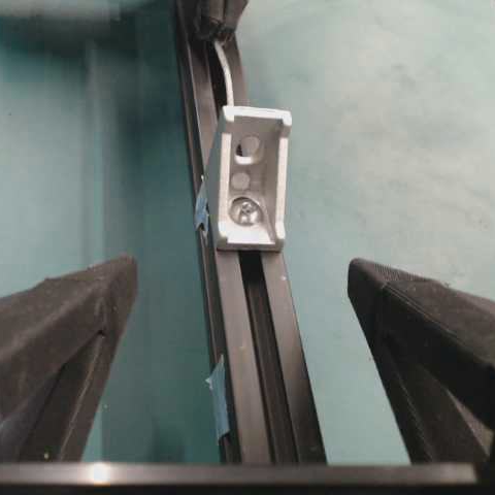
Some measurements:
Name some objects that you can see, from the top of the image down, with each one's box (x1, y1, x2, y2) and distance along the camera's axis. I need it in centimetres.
black aluminum extrusion rail: [176, 1, 325, 464], 17.2 cm
silver metal corner bracket: [205, 106, 292, 252], 18.7 cm
blue tape piece: [194, 177, 209, 237], 19.6 cm
blue tape piece: [205, 356, 230, 441], 16.5 cm

